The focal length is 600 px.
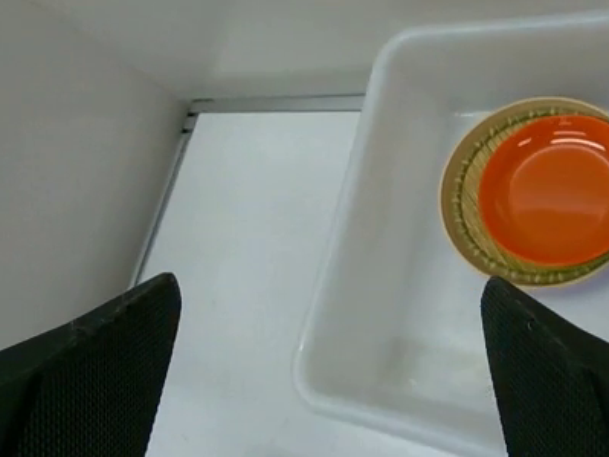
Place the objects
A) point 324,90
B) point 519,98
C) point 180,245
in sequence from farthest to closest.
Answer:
point 180,245 → point 324,90 → point 519,98

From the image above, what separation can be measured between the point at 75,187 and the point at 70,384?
0.84m

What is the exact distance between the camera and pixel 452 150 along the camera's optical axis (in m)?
0.68

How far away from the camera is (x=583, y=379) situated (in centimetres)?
8.1

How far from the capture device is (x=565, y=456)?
0.09 m

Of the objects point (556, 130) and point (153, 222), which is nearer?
point (556, 130)

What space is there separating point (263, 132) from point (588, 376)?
2.639 ft

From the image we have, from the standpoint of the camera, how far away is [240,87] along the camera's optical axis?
88.2cm

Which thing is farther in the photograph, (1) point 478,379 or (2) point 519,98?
(2) point 519,98

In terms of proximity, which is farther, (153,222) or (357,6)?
(153,222)

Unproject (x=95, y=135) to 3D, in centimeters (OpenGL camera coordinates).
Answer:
(-30.4, 13.6, -89.4)

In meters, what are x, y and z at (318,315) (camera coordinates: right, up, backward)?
(0.013, -0.081, -0.563)

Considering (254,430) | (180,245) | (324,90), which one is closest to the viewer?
(254,430)

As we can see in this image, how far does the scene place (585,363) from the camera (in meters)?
0.09

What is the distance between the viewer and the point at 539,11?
521 mm

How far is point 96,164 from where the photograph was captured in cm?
90.1

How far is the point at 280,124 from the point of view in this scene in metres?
0.85

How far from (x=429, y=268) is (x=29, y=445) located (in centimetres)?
58.5

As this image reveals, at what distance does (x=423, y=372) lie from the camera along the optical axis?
611 millimetres

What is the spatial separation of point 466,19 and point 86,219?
60.9cm

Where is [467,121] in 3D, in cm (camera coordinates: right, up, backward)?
(18.8, 12.3, -67.3)

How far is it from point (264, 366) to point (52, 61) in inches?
19.67

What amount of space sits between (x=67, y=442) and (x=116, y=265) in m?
0.89
